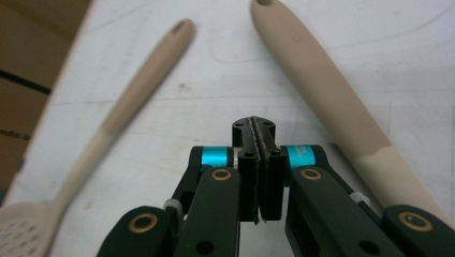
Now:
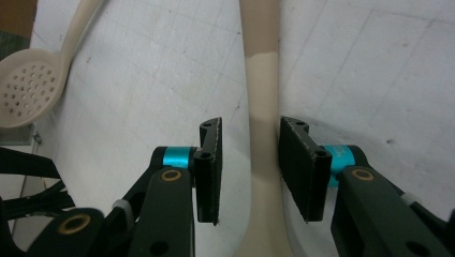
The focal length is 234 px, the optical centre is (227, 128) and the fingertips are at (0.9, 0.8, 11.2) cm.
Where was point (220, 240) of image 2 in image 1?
out of view
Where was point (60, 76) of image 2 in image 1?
[48, 231]
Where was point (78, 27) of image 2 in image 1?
[82, 170]
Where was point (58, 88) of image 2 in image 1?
[43, 247]
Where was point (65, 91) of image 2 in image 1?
[51, 250]
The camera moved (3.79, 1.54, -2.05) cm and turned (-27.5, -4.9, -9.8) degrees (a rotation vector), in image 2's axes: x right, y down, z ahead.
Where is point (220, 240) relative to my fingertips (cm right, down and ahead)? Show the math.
Match in image 1: out of view, so can't triangulate
Depth by eye ≈ 13.0 cm
Right of the camera = (x - centre x) * depth / focal length = (220 - 227) * 13.0 / 234 = -0.4 cm
Down from the camera = (y - centre y) * depth / focal length = (240 - 128) * 13.0 / 234 = 6.2 cm
From the fingertips = (right, down, depth) - fingertips = (-0.4, 6.2, 13.0) - (0.9, 0.8, 11.2) = (-1.3, 5.4, 1.8) cm
Between the fingers? no
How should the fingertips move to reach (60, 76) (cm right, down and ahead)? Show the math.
Match in image 1: (48, 231)
Lens distortion: small
With the camera's turn undone = (48, 231) rotated by (27.5, 4.9, 9.8) degrees = (82, 85)
Parallax in x = 82 - 60 = 22 px
Pixels from centre = 82 - 227 = -145 px
Depth = (focal length * move right - pixels from centre * move ahead) / parallax = (234 * 3.79 - (-145) * (-2.05)) / 22 = (886.86 - 297.25) / 22 = 589.61 / 22 = 26.8 cm
Right of the camera ≈ -19.3 cm
Down from the camera ≈ -6.0 cm
From the fingertips = (right, down, depth) - fingertips = (-19.3, -6.0, 26.8) - (0.9, 0.8, 11.2) = (-20.2, -6.8, 15.6) cm
Between the fingers? no
